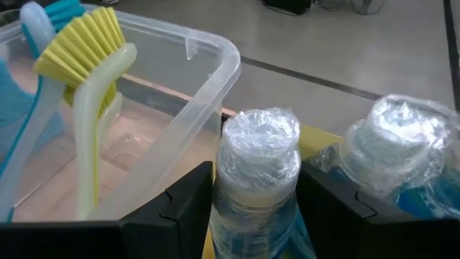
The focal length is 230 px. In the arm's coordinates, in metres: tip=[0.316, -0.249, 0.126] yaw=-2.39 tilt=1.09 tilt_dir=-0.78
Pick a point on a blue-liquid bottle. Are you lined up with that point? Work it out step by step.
Blue-liquid bottle: at (259, 144)
Spot straight below the gripper: (257, 169)
Error right in the picture ~ 0.000 m
Error up in the picture ~ -0.006 m, after correcting for the viewing angle (in raw pixels, the point is above the landing spot)
Picture right, in the arm's axes = (cos(yaw), sin(yaw)) = (cos(-2.39), sin(-2.39)) = (-0.731, -0.683)
Picture up, in the arm's axes = (-sin(yaw), cos(yaw)) = (0.683, -0.731)
Move = error right * picture right + error up * picture up = 0.000 * (-0.731, -0.683) + (-0.006) * (0.683, -0.731) = (-0.004, 0.004) m
New position = tip + move = (0.316, -0.249) + (-0.004, 0.004) = (0.312, -0.245) m
Length of the move = sqrt((-0.004)**2 + 0.004**2) = 0.006 m
Lined up (within 0.02 m)? 0.006 < 0.02, so yes
